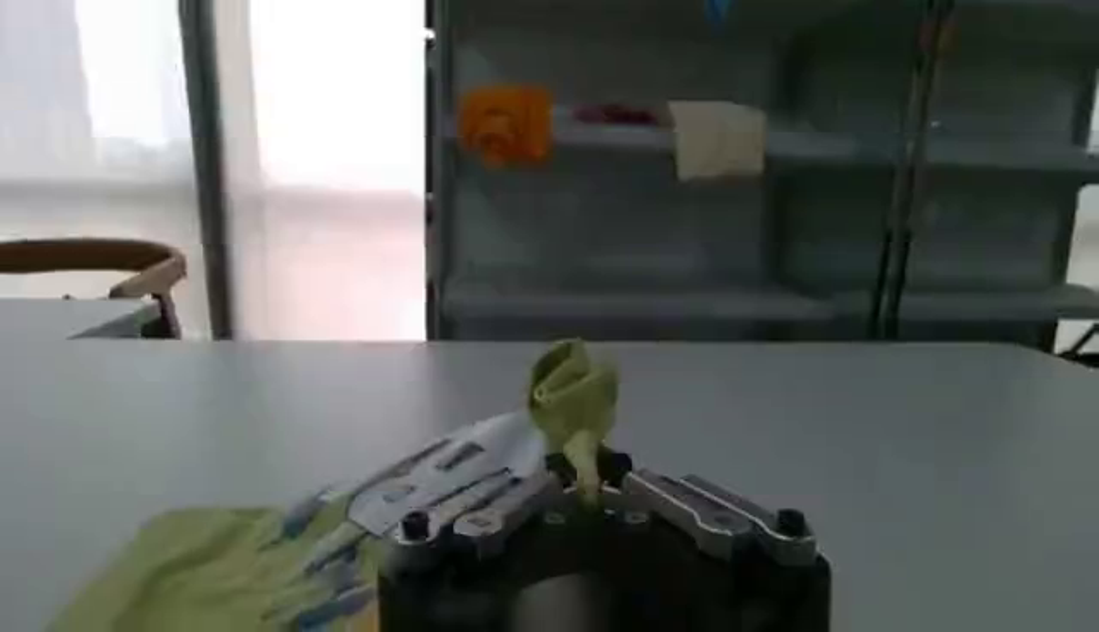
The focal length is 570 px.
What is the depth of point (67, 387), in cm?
48.5
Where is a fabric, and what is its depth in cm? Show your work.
Position in the image: (718, 127)
Edges: (675, 140), (765, 140)
Span in pixels = 765 − 675 = 90 px
Physical span ≈ 19.6 cm
Distance = focal length × physical span ÷ span in pixels = 570 × 19.6 ÷ 90 = 124.1 cm
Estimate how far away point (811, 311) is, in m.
1.292
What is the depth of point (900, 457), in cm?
41.9
